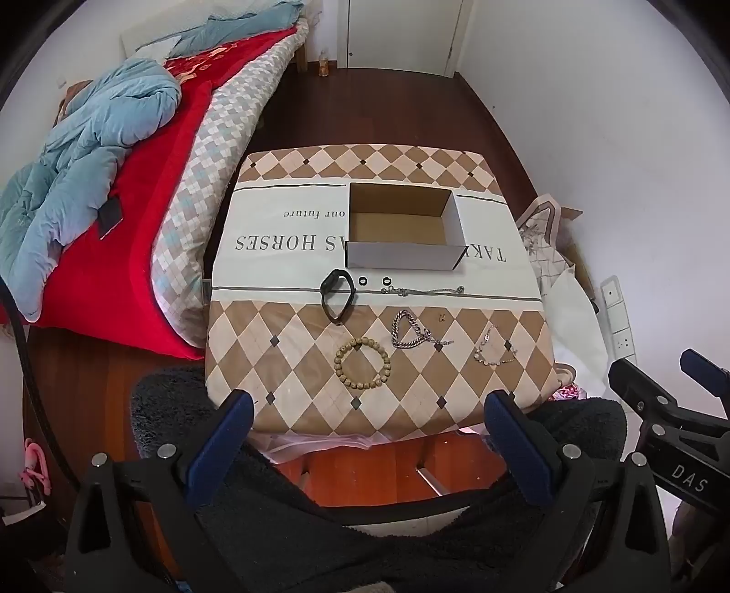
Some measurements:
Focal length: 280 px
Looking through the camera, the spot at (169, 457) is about 6.0 centimetres away.
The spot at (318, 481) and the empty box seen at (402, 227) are 70.2 centimetres apart.
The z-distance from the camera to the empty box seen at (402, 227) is 47.0 centimetres.
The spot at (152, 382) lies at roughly 30.6 centimetres from the camera.
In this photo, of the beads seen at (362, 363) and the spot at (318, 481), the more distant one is the spot at (318, 481).
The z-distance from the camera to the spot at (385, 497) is 68.1 centimetres.
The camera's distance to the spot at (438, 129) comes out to 129.3 centimetres.
